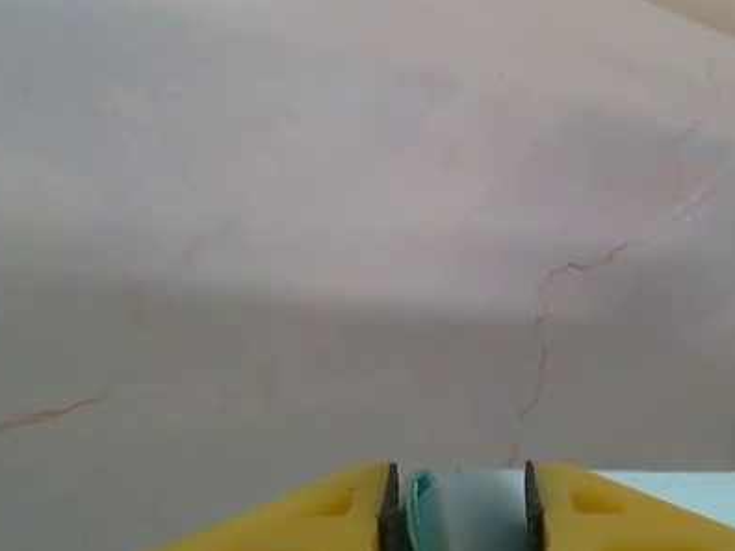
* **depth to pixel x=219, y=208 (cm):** 22.7
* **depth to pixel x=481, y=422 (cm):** 23.2
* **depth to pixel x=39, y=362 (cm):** 18.1
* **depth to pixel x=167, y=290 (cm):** 20.6
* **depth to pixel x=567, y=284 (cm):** 28.7
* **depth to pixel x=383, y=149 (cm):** 27.5
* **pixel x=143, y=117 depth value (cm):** 23.1
